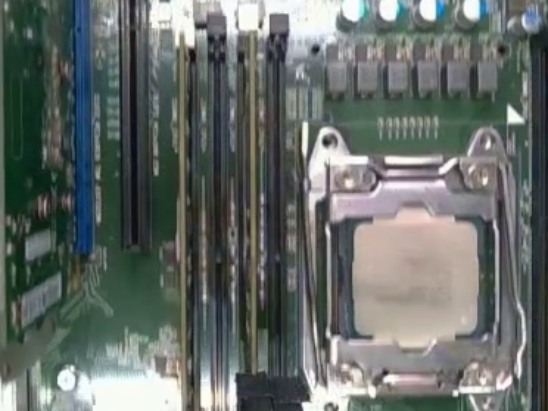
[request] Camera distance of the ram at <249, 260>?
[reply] approximately 8.1 in
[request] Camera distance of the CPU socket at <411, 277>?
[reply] approximately 8.1 in
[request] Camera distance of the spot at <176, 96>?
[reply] approximately 7.9 in
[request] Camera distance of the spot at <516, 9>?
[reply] approximately 8.1 in
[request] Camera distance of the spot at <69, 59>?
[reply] approximately 7.2 in
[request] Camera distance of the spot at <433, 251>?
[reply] approximately 8.1 in
